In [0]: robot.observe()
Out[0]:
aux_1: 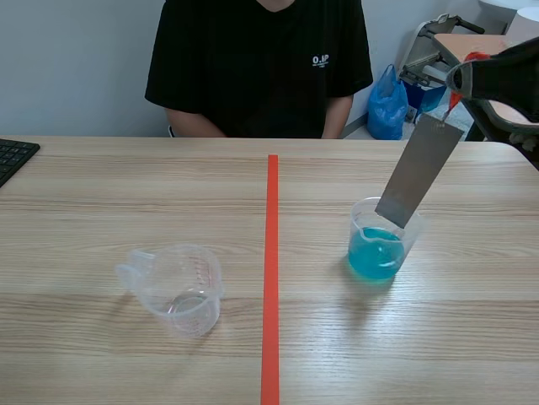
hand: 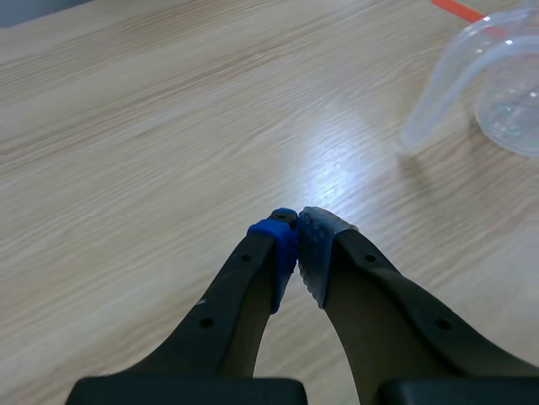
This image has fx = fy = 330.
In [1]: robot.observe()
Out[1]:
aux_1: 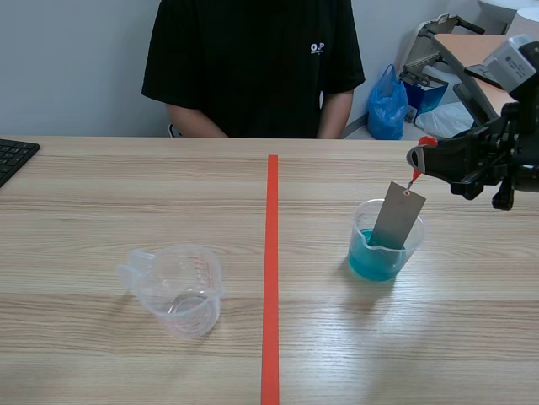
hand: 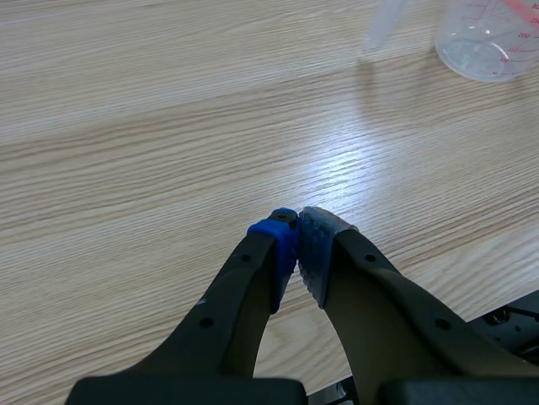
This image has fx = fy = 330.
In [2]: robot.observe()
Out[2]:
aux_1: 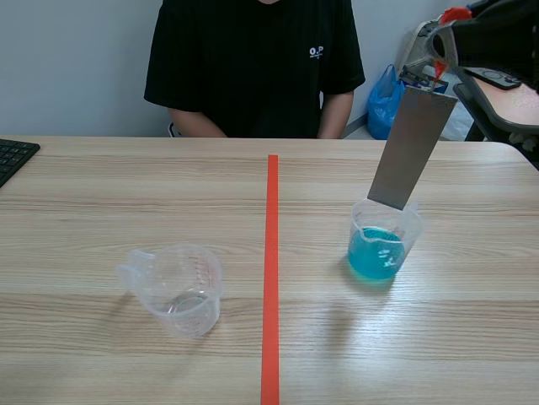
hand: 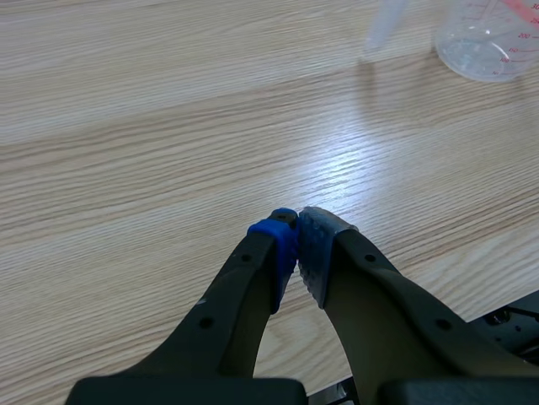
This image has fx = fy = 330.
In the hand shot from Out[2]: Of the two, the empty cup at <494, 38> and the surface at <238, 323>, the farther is the empty cup at <494, 38>.
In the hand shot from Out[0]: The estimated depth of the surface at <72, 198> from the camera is 23.4 cm.
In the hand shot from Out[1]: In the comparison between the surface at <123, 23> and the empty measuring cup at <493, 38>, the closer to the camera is the empty measuring cup at <493, 38>.
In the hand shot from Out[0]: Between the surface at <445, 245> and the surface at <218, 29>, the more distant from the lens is the surface at <218, 29>.
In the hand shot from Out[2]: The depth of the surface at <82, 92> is 23.8 cm.
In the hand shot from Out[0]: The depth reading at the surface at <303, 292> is 19.1 cm.
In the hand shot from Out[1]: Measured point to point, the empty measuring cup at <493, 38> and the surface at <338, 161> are 13.7 cm apart.
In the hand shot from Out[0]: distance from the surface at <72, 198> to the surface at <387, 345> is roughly 23.3 cm
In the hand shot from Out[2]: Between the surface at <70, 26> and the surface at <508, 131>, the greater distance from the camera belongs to the surface at <70, 26>.
